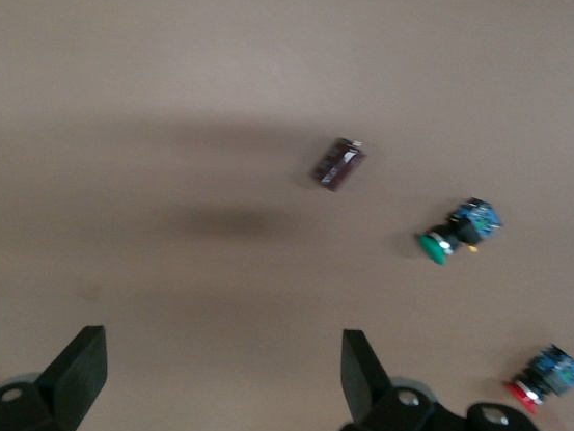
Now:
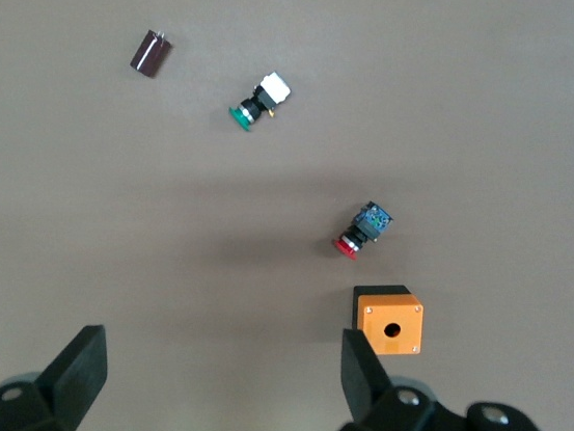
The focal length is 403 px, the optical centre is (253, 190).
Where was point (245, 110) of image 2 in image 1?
[444, 242]
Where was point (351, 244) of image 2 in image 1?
[530, 394]
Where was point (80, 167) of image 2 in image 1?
[226, 279]
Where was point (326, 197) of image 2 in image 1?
[503, 336]
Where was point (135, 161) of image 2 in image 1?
[293, 278]
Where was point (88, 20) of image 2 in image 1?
[266, 114]
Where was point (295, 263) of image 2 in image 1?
[453, 400]
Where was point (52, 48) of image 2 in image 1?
[215, 142]
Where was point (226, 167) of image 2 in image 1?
[398, 294]
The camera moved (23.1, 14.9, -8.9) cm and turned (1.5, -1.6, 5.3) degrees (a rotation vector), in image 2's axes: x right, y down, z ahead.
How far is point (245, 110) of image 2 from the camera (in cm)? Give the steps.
Same point in image 1: (444, 242)
Lens distortion: small
Without the rotation = (444, 242) rotated by (-1.5, 1.6, -5.3) degrees = (463, 235)
Parallax in x = 463 - 245 = 218 px
Pixels from centre = 463 - 253 = 210 px
Depth = (focal length × move right - pixels from centre × move ahead) / parallax = (403 × 23.1 - 210 × (-8.9)) / 218 = (9309.3 - (-1869)) / 218 = 11178.3 / 218 = 51.3 cm
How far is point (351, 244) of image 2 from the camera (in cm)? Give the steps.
Same point in image 1: (530, 394)
Lens distortion: small
Without the rotation = (530, 394) rotated by (-1.5, 1.6, -5.3) degrees = (570, 384)
Parallax in x = 570 - 351 = 219 px
Pixels from centre = 570 - 253 = 317 px
Depth = (focal length × move right - pixels from centre × move ahead) / parallax = (403 × 23.1 - 317 × (-8.9)) / 219 = (9309.3 - (-2821.3)) / 219 = 12130.6 / 219 = 55.4 cm
